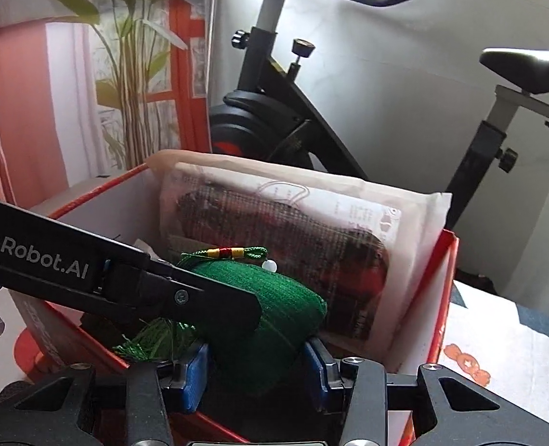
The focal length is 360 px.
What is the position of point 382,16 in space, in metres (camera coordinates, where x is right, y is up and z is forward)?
(0.313, 0.601, 0.878)

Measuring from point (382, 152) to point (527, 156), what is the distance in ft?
1.488

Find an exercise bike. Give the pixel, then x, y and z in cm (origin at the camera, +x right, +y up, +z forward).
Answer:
(298, 91), at (6.0, 32.3, 84.0)

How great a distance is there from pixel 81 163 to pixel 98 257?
1.945ft

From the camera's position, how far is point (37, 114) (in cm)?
47.3

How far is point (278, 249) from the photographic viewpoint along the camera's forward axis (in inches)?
11.67

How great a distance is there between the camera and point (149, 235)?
36.5cm

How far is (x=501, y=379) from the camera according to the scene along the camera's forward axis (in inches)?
11.09

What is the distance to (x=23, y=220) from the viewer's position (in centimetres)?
7.4

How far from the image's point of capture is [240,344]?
0.458 feet

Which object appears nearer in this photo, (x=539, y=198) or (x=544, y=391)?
(x=544, y=391)

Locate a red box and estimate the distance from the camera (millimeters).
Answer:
(441, 288), 222 millimeters

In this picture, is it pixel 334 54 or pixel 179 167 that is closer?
pixel 179 167

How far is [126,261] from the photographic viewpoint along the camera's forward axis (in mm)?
96

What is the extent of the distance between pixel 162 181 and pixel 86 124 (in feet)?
1.153

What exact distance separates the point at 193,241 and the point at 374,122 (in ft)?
2.843

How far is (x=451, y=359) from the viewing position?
30.7 cm

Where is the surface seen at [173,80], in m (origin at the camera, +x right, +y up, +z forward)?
(-0.211, 0.310, 0.709)

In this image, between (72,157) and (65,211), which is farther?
(72,157)
